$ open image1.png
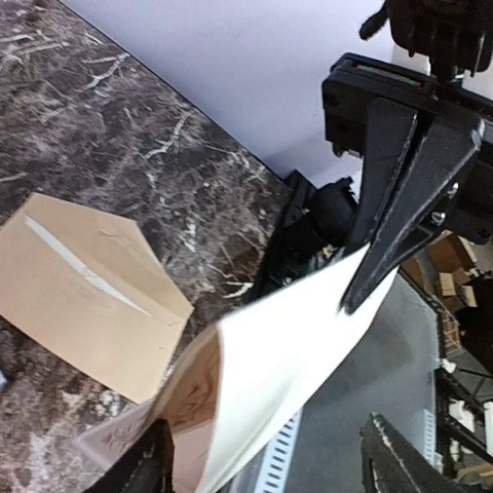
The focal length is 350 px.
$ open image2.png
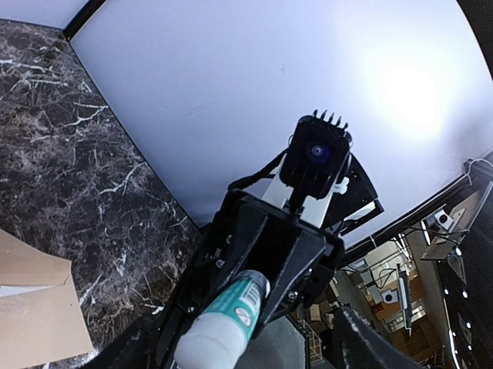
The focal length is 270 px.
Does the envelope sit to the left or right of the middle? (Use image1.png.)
left

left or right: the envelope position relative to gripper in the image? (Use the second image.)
left

